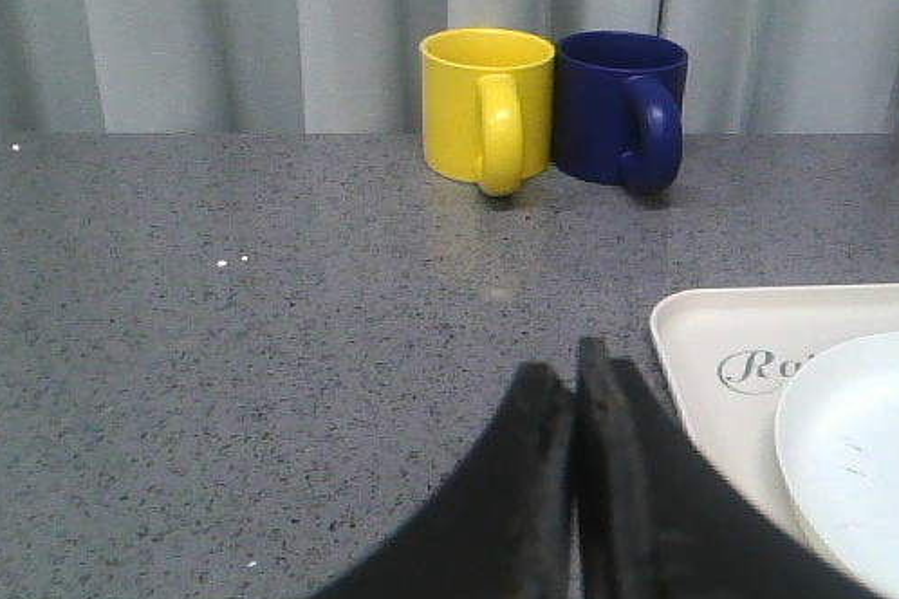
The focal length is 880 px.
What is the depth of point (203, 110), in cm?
63.9
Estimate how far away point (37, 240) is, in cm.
49.2
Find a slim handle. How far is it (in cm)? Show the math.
Position in the image: (648, 166)
Opposite edges: (647, 191), (657, 82)
Size in the image = sqrt((657 - 647)^2 + (191 - 82)^2) = 109 px
True size: about 6.9 cm
Depth = focal length * true size / size in the image = 880 * 6.9 / 109 = 55.7 cm
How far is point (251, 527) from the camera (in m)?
0.319
